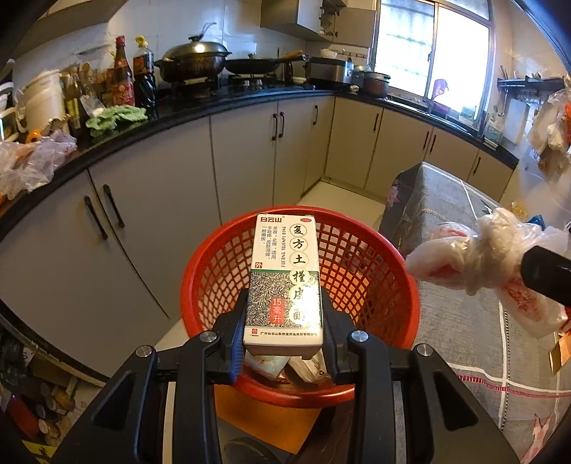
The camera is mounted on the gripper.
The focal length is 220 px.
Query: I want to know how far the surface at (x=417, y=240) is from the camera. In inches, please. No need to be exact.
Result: 9 in
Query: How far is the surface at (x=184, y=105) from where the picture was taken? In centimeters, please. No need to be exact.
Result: 52 cm
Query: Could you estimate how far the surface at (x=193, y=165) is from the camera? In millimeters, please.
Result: 602 mm
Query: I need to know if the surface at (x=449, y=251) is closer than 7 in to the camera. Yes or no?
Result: Yes
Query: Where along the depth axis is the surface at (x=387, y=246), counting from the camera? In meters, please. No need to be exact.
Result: 0.21 m
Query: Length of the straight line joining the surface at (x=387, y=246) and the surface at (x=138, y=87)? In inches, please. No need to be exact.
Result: 31 in
